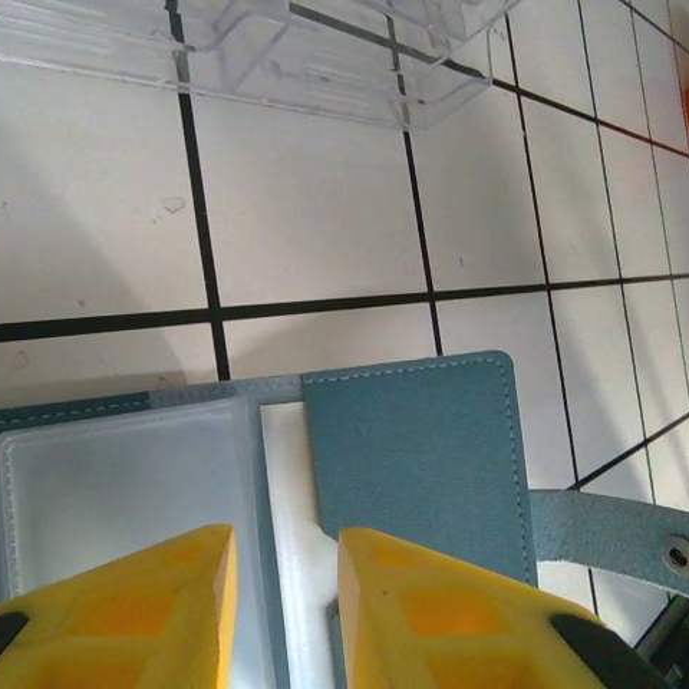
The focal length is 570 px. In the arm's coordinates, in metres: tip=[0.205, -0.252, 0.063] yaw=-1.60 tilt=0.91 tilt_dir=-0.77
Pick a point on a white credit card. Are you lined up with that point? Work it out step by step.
White credit card: pixel (287, 474)
Going straight down, the gripper lands at: (155, 524)
Error right in the picture: about 0.037 m
Error up in the picture: about 0.009 m
Picture right, in the arm's axes = (cos(yaw), sin(yaw)) = (cos(-1.60), sin(-1.60)) = (-0.029, -1.000)
Picture up, in the arm's axes = (-sin(yaw), cos(yaw)) = (1.000, -0.029)
Move = error right * picture right + error up * picture up = 0.037 * (-0.029, -1.000) + 0.009 * (1.000, -0.029) = (0.008, -0.037) m
Target = tip + move = (0.205, -0.252) + (0.008, -0.037) = (0.213, -0.289) m
Length of the move = sqrt(0.008^2 + (-0.037)^2) = 0.038 m
Lined up (within 0.02 m)? 0.038 >= 0.02, so no
